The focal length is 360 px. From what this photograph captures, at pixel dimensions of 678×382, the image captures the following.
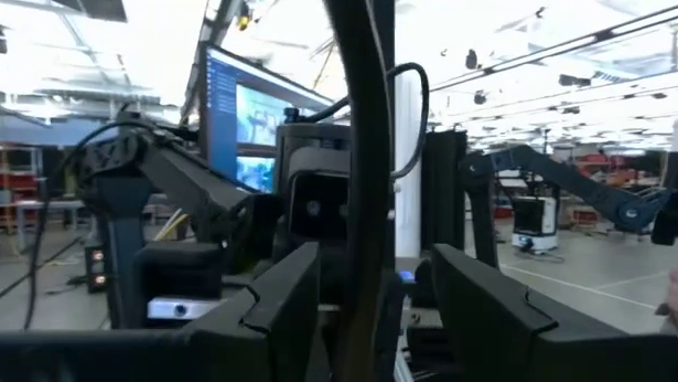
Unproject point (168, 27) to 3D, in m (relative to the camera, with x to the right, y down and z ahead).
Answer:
(-1.812, -1.737, 3.805)

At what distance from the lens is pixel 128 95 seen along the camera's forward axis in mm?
4655

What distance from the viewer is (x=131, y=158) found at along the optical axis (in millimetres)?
394

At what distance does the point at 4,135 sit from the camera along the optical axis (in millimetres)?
4519

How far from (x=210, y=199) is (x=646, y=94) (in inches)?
205.18

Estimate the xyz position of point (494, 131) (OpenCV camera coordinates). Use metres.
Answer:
(2.035, -0.771, 4.632)

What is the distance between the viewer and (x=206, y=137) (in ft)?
2.536

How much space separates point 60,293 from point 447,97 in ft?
15.720

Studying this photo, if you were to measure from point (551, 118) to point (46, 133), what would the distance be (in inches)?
255.22

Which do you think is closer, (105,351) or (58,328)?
(105,351)

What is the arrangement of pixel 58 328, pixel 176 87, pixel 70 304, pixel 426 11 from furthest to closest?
1. pixel 176 87
2. pixel 426 11
3. pixel 70 304
4. pixel 58 328

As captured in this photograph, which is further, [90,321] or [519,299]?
[90,321]

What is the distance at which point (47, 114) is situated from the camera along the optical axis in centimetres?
466.4

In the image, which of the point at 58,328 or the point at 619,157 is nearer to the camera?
the point at 58,328

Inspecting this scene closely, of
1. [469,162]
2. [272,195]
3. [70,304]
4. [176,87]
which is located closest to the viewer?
[272,195]

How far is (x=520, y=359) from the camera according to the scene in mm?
61

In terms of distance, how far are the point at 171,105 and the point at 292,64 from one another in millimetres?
1757

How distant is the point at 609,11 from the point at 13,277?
21.230 feet

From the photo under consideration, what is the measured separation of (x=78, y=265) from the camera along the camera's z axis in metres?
4.107

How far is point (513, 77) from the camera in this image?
4.339m

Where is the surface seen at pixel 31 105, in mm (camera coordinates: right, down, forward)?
(-3922, -1089, 4581)

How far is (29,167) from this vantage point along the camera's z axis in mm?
4632
